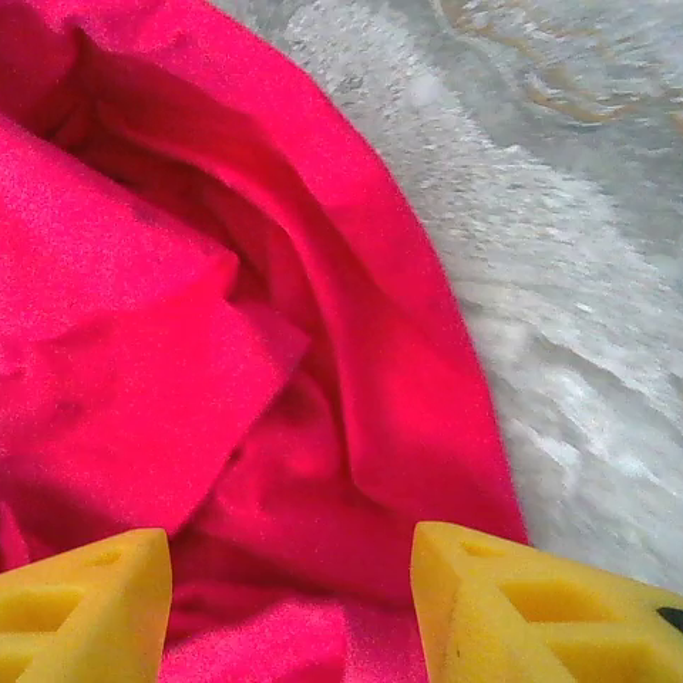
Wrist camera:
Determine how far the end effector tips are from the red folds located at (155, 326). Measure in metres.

0.103 m

